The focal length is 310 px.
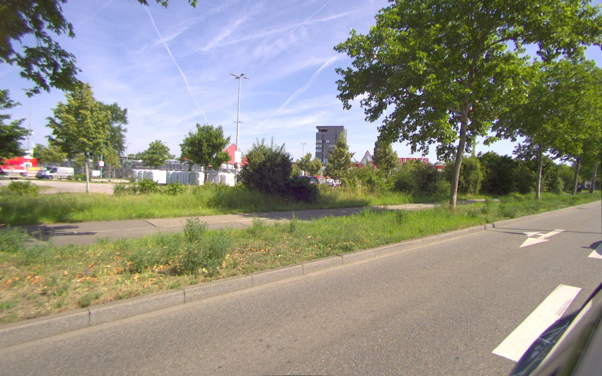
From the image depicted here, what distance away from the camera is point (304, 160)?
51338 mm

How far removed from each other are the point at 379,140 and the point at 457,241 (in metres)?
8.80

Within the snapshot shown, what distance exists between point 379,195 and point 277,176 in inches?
337

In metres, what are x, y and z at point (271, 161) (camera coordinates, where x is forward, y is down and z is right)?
(16.98, -1.23, -1.38)

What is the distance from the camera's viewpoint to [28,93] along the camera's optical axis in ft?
23.4

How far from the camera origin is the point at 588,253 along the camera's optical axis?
22.0 ft

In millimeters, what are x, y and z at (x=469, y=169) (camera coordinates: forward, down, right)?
(30295, -1452, 16759)

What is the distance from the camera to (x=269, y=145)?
688 inches

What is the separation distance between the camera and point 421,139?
56.7 feet

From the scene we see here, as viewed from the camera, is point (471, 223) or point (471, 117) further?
point (471, 117)

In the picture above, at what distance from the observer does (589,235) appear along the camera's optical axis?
9.26 metres

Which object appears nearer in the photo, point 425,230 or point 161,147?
point 425,230

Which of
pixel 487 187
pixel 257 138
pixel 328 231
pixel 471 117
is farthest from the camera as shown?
pixel 487 187

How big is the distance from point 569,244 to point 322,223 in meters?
6.32

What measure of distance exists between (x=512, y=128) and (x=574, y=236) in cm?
1494

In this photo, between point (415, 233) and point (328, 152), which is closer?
point (415, 233)

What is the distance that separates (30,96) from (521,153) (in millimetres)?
42966

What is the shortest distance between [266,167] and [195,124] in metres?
22.4

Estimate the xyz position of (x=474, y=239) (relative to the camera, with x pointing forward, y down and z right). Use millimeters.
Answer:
(8586, 1463, 4897)

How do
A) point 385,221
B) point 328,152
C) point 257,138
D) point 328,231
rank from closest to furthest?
point 328,231 → point 385,221 → point 257,138 → point 328,152

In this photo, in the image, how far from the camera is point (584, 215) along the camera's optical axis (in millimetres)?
15347

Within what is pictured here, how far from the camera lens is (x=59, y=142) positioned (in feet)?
56.4

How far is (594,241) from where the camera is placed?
8382 millimetres
